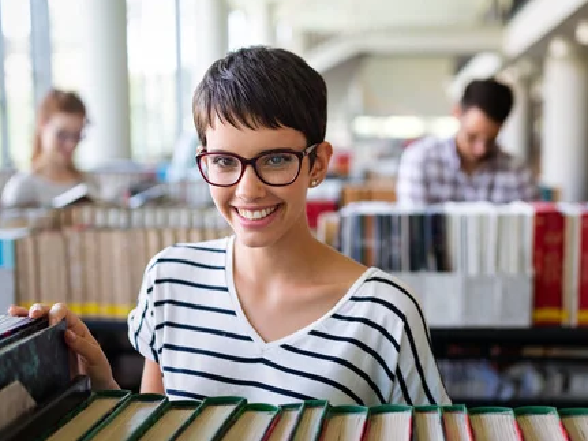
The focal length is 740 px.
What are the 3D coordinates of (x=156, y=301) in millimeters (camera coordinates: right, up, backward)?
(-230, -135, -1252)

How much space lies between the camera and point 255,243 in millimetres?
1132

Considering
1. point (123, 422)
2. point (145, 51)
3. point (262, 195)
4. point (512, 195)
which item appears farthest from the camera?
point (145, 51)

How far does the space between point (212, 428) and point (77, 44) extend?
837 centimetres

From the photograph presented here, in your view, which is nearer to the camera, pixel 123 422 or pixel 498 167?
pixel 123 422

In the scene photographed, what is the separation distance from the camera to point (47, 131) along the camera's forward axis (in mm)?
3637

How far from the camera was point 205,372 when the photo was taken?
117 cm

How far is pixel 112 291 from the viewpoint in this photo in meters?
2.88

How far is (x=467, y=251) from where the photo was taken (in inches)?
104

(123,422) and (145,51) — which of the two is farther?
(145,51)

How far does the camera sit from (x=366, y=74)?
82.3 ft

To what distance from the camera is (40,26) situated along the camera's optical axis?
26.9 ft

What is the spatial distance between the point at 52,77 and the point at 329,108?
7.83 metres

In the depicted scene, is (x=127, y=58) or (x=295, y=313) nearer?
(x=295, y=313)

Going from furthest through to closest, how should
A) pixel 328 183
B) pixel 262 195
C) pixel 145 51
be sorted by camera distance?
pixel 145 51
pixel 328 183
pixel 262 195

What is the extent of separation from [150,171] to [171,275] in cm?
610

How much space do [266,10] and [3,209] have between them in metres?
14.4

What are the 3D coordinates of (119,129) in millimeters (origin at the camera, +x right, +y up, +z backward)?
(-1922, 1008, -8280)

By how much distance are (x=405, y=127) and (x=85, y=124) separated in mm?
22196

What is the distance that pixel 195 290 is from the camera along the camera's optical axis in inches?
49.0

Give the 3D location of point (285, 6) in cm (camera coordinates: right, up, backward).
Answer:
(-16, 430, -1489)

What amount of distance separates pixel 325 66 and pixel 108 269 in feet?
48.1

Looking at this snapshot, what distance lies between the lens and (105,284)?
9.46 feet
